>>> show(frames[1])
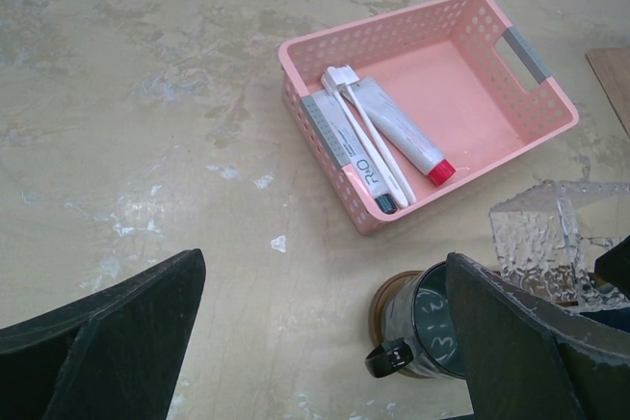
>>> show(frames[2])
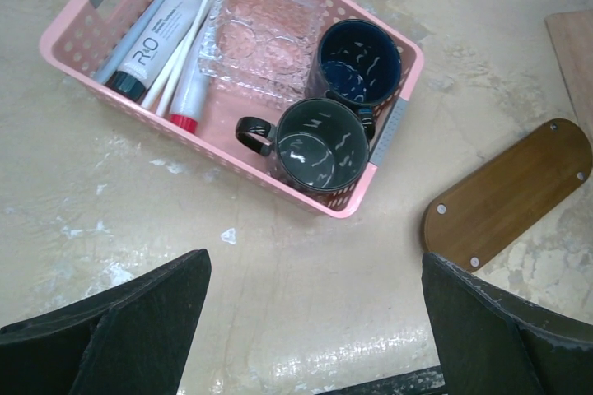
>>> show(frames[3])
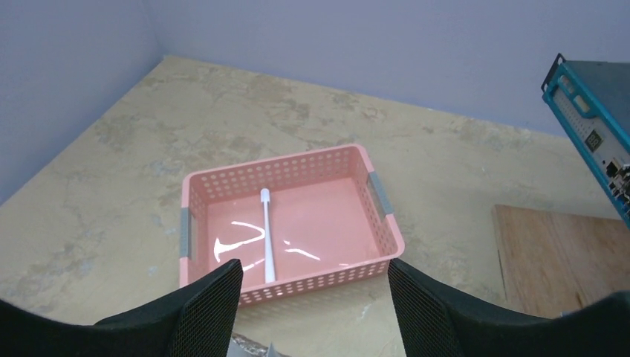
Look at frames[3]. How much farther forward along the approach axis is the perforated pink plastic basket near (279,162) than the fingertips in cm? 33.4
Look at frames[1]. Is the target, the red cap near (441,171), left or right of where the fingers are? right
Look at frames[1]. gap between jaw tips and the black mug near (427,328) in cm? 19.1
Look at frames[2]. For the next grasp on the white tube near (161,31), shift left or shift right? left
